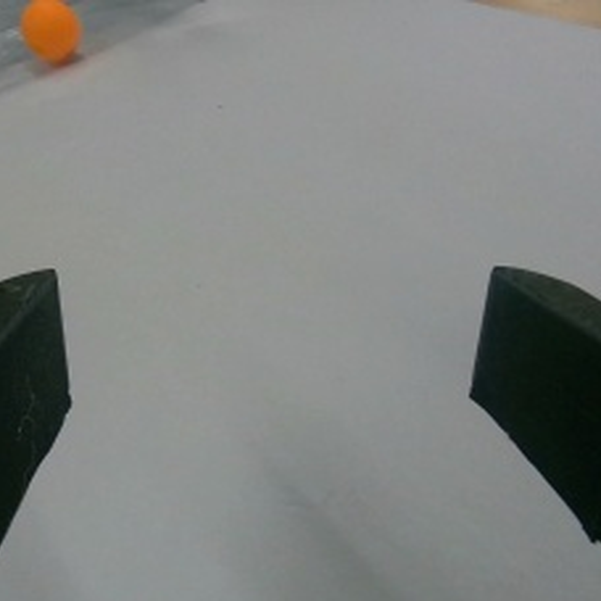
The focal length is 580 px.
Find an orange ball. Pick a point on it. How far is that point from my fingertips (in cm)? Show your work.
Where the fingertips would meet: at (276, 349), depth ≈ 11.2 cm
Orange ball: at (48, 46), depth ≈ 39.7 cm
Forward = object depth - fingertip depth = 39.7 - 11.2 = 28.5 cm
Right of the fingertips ≈ -13.6 cm
Down from the fingertips ≈ -19.4 cm
Straight-line distance = √(forward² + right² + down²) = √(28.5² + (-13.6)² + (-19.4)²) = 37.1 cm
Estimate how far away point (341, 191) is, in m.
0.265
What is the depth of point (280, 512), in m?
0.163
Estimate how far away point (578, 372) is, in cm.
7.8
